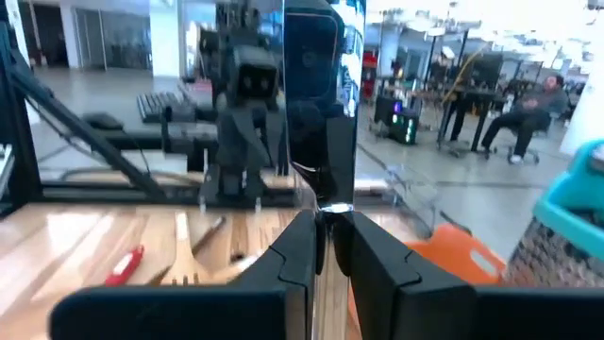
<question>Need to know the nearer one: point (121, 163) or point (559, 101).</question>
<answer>I'd say point (121, 163).</answer>
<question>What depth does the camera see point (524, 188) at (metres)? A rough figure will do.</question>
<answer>That's 3.6 m.</answer>
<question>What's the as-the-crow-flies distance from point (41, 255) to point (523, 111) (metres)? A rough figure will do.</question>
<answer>Approximately 5.3 m.</answer>
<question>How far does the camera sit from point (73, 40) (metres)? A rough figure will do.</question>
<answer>It's roughly 4.8 m from the lens.</answer>
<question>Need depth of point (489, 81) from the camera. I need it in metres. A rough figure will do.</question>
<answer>4.7 m or so.</answer>
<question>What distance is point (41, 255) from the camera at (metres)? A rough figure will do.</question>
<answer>0.4 m from the camera.</answer>
